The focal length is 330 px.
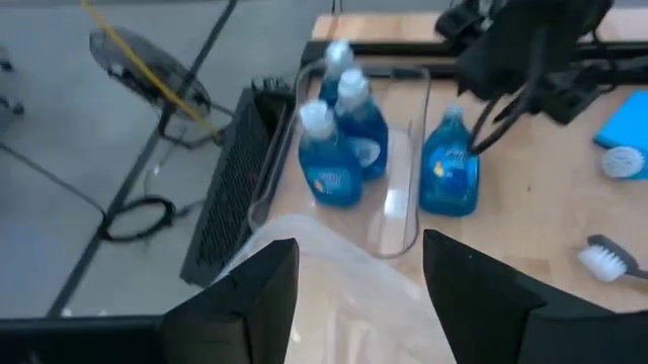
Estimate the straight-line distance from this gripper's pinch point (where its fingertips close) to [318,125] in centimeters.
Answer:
21.7

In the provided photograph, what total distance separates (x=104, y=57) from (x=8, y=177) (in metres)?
1.084

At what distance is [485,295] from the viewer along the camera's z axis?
6.9 centimetres

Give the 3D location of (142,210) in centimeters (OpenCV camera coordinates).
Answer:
(-85.4, 11.6, 151.1)

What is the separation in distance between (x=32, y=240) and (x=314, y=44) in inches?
70.85

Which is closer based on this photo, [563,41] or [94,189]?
[563,41]

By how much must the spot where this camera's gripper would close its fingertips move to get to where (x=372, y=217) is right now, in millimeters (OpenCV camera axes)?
(50, 23, 320)

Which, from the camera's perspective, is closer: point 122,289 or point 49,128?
point 122,289

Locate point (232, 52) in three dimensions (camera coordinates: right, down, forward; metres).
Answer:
(-0.601, -0.855, 2.084)

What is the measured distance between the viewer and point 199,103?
145.6 centimetres

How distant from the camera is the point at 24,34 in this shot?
2.654 meters

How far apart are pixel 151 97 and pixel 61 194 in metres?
0.754

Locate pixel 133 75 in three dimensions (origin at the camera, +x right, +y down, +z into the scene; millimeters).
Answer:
(-834, -477, 1402)

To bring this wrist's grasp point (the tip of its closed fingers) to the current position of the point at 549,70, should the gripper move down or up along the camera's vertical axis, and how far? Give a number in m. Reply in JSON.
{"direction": "up", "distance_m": 0.108}

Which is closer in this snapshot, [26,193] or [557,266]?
[557,266]

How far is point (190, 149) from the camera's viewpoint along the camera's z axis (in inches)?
66.94

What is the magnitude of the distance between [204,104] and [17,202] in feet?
3.971

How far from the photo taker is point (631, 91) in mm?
463

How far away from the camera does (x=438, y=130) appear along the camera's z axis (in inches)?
17.34

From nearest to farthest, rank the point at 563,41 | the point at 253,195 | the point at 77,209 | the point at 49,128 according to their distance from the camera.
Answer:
the point at 563,41, the point at 253,195, the point at 77,209, the point at 49,128

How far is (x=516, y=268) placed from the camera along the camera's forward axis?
14.52 inches

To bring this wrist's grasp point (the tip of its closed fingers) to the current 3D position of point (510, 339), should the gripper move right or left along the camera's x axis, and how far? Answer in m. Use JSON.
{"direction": "right", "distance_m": 0.025}

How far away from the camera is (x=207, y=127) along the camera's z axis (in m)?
1.672

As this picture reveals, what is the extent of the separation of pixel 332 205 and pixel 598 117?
39.0 centimetres

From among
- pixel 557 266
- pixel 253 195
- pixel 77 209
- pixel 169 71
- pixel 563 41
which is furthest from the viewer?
pixel 77 209

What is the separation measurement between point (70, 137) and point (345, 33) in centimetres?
203.9

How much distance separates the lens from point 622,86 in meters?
0.470
